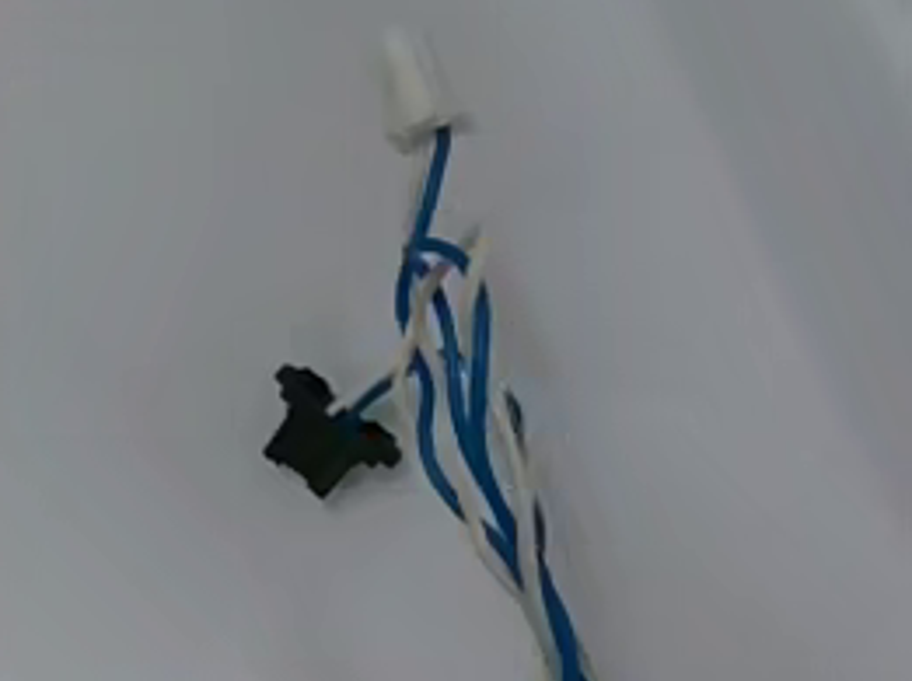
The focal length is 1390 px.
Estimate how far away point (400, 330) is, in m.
0.15
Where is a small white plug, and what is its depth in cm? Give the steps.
Location: (414, 96)
Endpoints: (385, 38), (429, 137)
Size in pixels = √((429 − 385)² + (137 − 38)²) = 108 px
Real size ≈ 1.1 cm
Distance = focal length × real size ÷ size in pixels = 1390 × 1.1 ÷ 108 = 14.2 cm
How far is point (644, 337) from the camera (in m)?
0.15
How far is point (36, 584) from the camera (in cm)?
15.7
